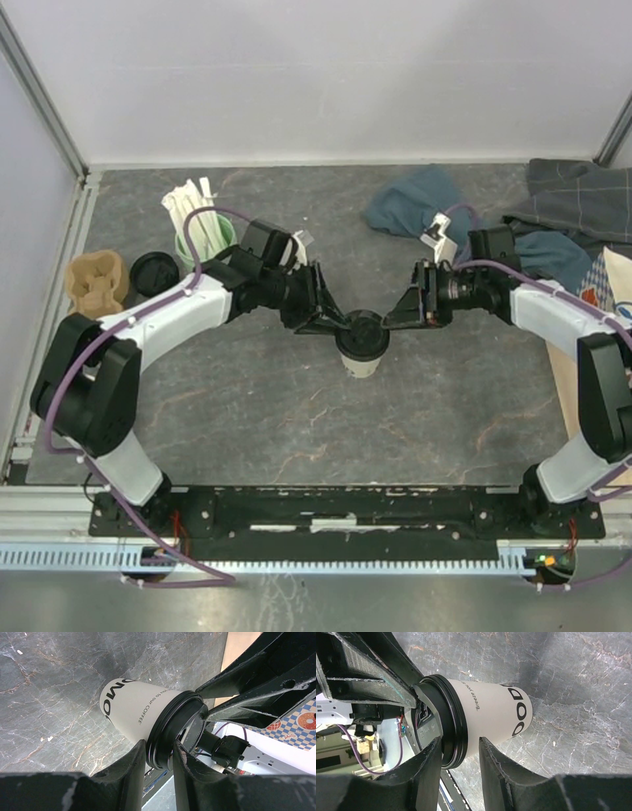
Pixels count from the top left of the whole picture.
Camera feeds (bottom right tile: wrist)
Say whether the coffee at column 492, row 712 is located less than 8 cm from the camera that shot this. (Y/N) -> N
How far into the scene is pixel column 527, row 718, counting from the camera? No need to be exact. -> around 21 cm
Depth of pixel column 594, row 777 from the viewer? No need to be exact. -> around 3 cm
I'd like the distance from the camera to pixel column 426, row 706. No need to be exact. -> around 17 cm
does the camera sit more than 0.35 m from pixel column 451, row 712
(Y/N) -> N
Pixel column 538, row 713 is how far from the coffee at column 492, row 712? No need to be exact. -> around 7 cm
